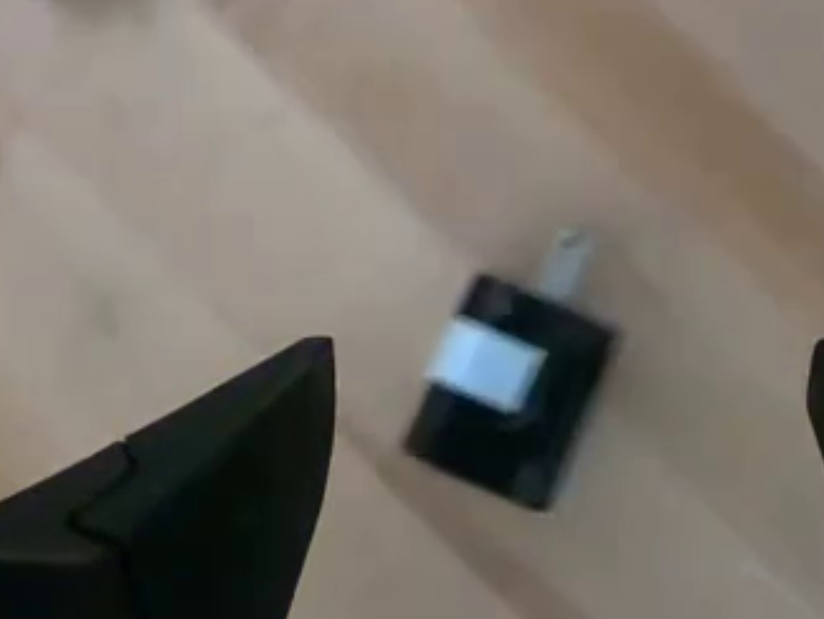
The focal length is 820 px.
Which way should the camera pan to push the metal prong near (566, 260) out of the frame as quickly as possible: left or right?
Answer:
left
In a per-half count of items, which half's total, left or right, does the metal prong near (566, 260) add to?
Answer:
right
